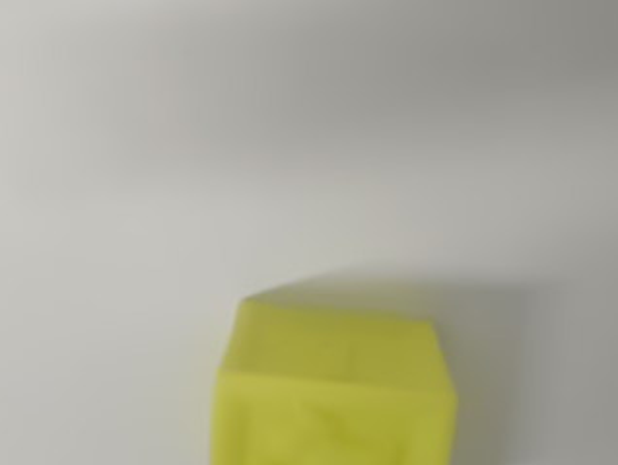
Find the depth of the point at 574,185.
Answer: 260 mm.
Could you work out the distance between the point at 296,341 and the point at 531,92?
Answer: 88 mm.
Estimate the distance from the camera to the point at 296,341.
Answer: 242 mm.
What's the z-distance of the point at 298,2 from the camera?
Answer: 249 mm.
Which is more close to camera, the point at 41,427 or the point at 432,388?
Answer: The point at 432,388.
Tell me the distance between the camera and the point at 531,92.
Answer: 254 mm.
